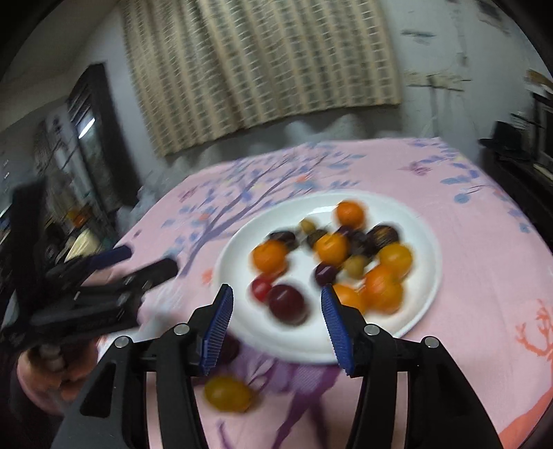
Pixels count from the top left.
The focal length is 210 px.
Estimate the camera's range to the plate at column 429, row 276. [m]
0.164 m
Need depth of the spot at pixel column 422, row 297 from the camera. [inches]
6.0 in
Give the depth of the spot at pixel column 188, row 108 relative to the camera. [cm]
100.3 cm
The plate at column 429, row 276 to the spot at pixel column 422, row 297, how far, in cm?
2.6 cm
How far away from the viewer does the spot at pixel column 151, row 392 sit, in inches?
6.1 in
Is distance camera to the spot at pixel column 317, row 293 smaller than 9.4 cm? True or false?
False
